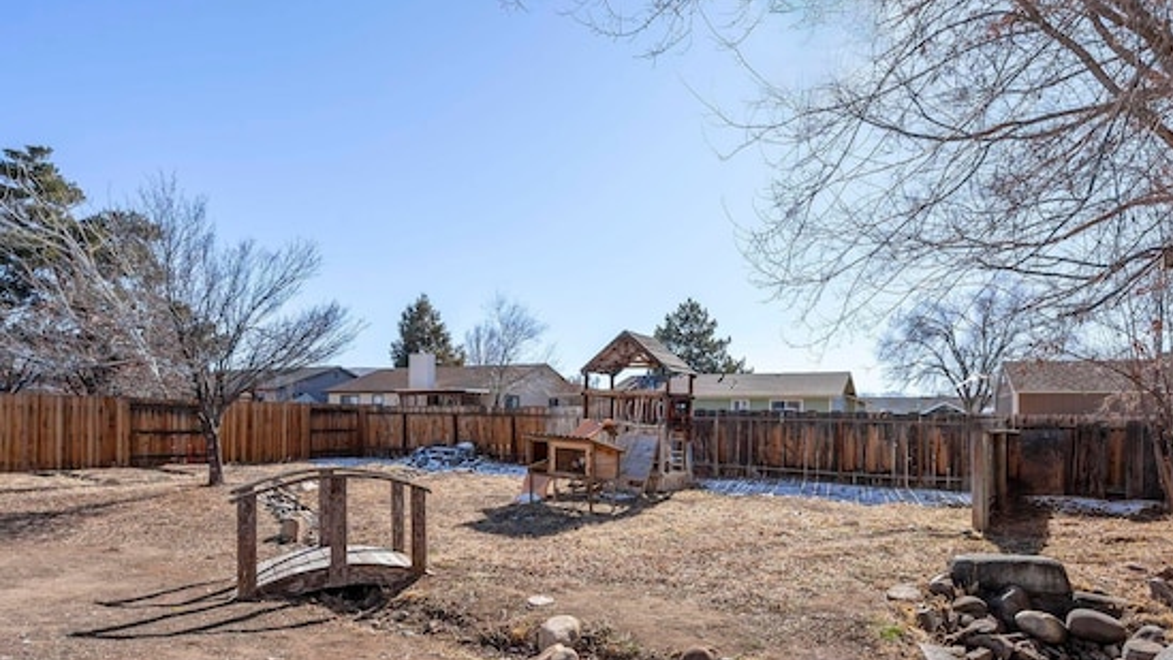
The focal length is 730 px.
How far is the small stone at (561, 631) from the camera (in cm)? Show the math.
Endpoints: (535, 634), (581, 634)
Real span ≈ 29.7 cm
Apparent span = 581 - 535 = 46 px
Distance from the camera = focal length * real span / apparent span = 730 * 29.7 / 46 = 471.3 cm
